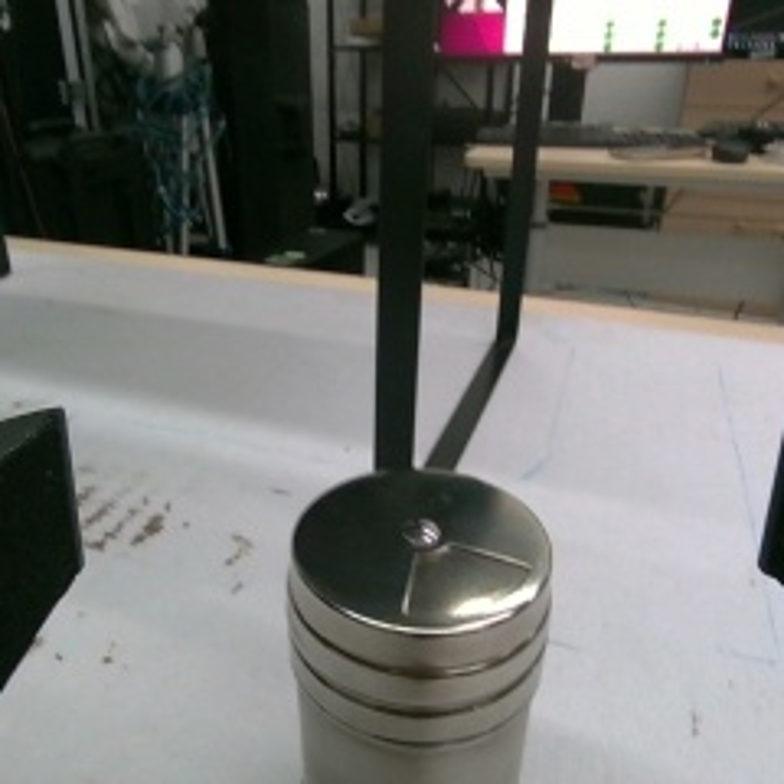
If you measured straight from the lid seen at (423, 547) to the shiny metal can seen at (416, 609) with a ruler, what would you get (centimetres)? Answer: 1.2 cm
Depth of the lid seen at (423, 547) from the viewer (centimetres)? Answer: 10.7 cm
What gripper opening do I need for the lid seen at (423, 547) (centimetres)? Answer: 3.7 cm
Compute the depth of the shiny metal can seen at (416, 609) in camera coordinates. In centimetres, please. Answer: 9.7 cm
